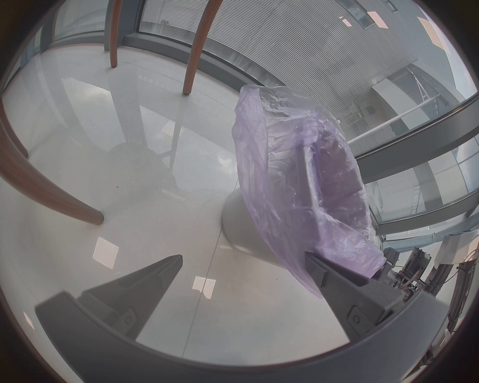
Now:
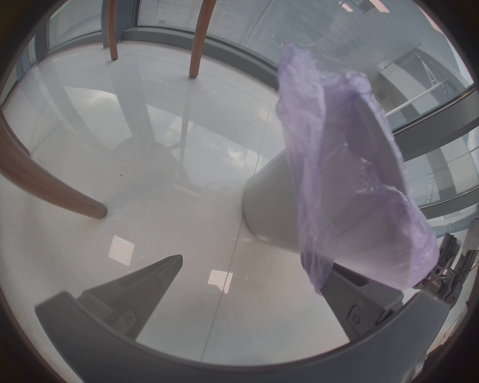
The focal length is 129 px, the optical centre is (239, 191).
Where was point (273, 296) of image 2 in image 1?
[249, 300]
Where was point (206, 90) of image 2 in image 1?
[198, 107]
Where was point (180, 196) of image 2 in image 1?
[167, 207]
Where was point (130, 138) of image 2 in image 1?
[125, 150]
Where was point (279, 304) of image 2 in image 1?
[254, 308]
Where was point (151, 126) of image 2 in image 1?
[145, 140]
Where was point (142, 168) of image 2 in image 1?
[135, 180]
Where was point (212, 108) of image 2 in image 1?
[202, 126]
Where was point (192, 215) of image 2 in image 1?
[178, 225]
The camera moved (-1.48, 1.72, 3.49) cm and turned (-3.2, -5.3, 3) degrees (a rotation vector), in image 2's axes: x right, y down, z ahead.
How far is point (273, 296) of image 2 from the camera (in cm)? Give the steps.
Same point in image 1: (249, 300)
Lens distortion: too large to triangulate
Estimated depth ≈ 23.3 cm
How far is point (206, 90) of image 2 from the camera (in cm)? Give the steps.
Same point in image 1: (198, 107)
Lens distortion: too large to triangulate
Estimated depth ≈ 29.2 cm
